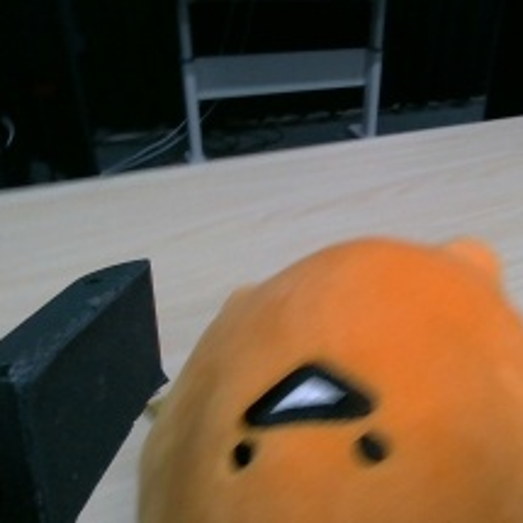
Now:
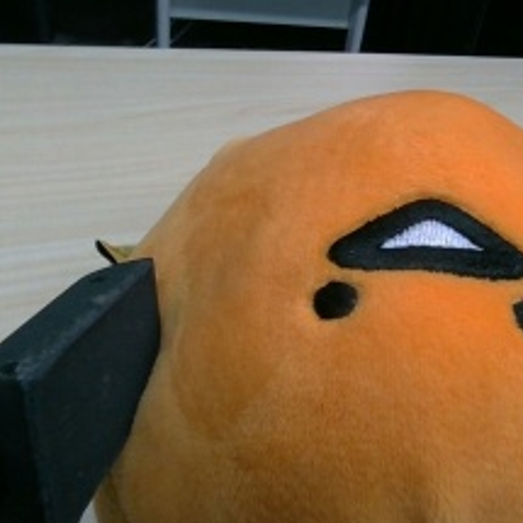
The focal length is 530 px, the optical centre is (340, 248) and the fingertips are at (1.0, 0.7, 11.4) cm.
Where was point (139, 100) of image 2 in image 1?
[180, 220]
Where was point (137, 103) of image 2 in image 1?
[178, 223]
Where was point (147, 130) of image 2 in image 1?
[188, 248]
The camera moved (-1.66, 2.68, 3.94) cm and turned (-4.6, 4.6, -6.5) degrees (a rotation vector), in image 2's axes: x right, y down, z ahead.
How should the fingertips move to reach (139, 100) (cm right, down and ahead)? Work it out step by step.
Same point in image 1: (180, 220)
Lens distortion: small
With the camera's turn undone = (180, 220) rotated by (4.6, -4.6, 6.5) degrees = (138, 155)
Shift in y = 155 - 100 = 55 px
Pixels from centre = 155 - 248 = -93 px
Depth = (focal length * move down - pixels from centre * move ahead) / shift = (530 * 2.68 - (-93) * 3.94) / 55 = (1420.4 - (-366.42)) / 55 = 1786.82 / 55 = 32.5 cm
Right of the camera = (x - centre x) * depth / focal length = (139 - 340) * 32.5 / 530 = -12.3 cm
Down from the camera = (y - centre y) * depth / focal length = (100 - 248) * 32.5 / 530 = -9.1 cm
Offset = (right, down, depth) - fingertips = (-12.3, -9.1, 32.5) - (1.0, 0.7, 11.4) = (-13.3, -9.8, 21.1) cm
Between the fingers? no
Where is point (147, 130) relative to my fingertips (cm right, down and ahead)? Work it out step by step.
Same point in image 1: (188, 248)
Lens distortion: small
With the camera's turn undone = (188, 248) rotated by (4.6, -4.6, 6.5) degrees = (143, 185)
Shift in y = 185 - 130 = 55 px
Pixels from centre = 185 - 248 = -63 px
Depth = (focal length * move down - pixels from centre * move ahead) / shift = (530 * 2.68 - (-63) * 3.94) / 55 = (1420.4 - (-248.22)) / 55 = 1668.62 / 55 = 30.3 cm
Right of the camera = (x - centre x) * depth / focal length = (147 - 340) * 30.3 / 530 = -11.0 cm
Down from the camera = (y - centre y) * depth / focal length = (130 - 248) * 30.3 / 530 = -6.7 cm
Offset = (right, down, depth) - fingertips = (-11.0, -6.7, 30.3) - (1.0, 0.7, 11.4) = (-12.0, -7.4, 18.9) cm
Between the fingers? no
